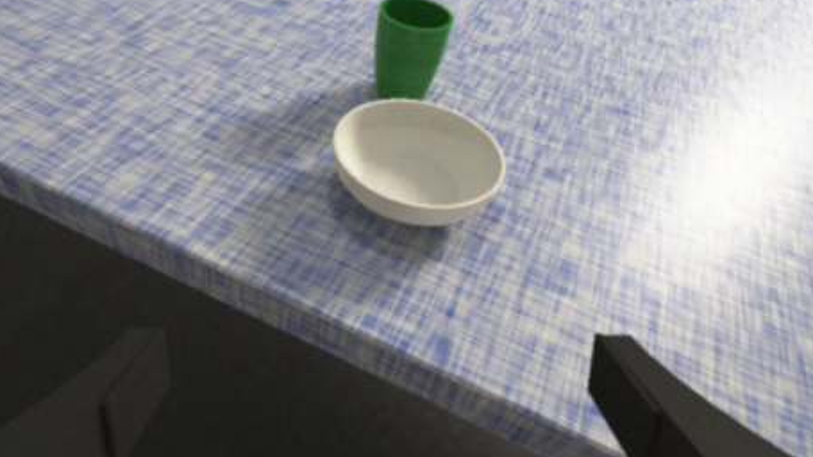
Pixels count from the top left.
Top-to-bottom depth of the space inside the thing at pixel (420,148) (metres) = 0.028
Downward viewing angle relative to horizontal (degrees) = 43
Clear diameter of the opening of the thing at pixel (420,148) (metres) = 0.098
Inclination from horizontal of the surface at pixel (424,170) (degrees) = 0
